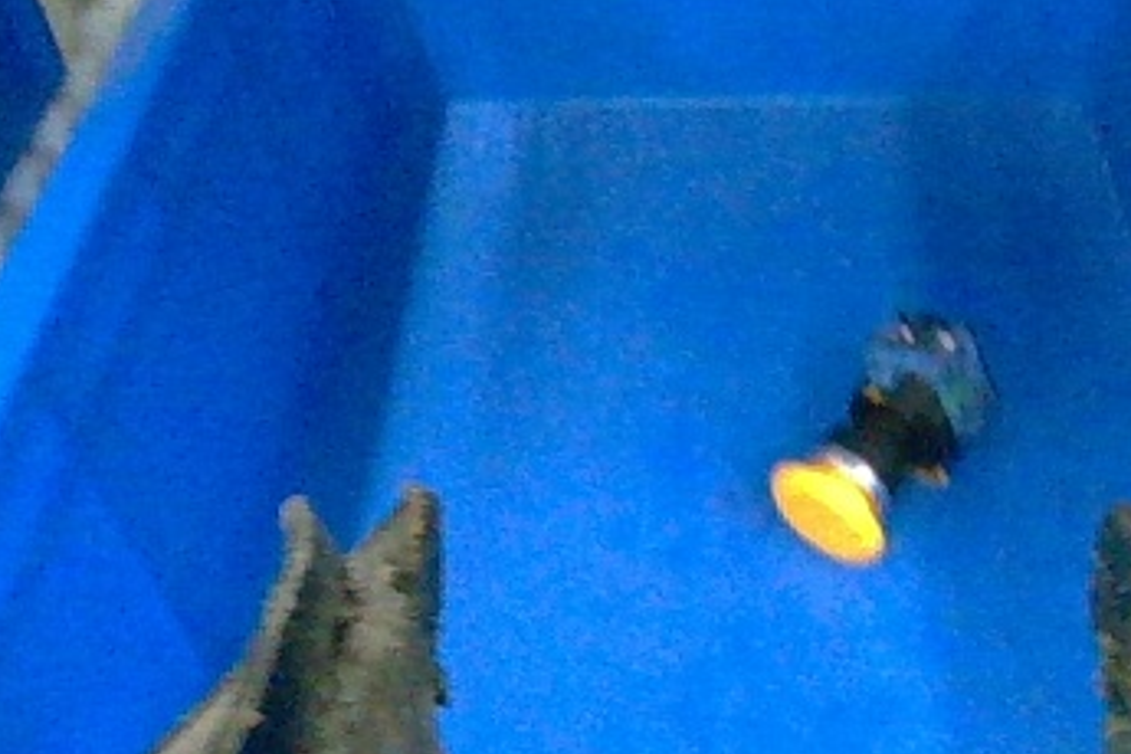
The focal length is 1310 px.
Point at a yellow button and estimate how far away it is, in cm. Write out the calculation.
Pixel: (827, 506)
Opposite edges: (775, 469), (883, 550)
Size in the image = √((883 − 775)² + (550 − 469)²) = 135 px
Physical size ≈ 4.2 cm
Depth = focal length × physical size ÷ size in the image = 1310 × 4.2 ÷ 135 = 40.8 cm
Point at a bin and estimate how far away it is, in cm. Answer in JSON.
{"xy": [565, 83], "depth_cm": 58.9}
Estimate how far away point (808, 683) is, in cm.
39.4
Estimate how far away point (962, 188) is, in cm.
54.3
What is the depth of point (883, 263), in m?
0.515
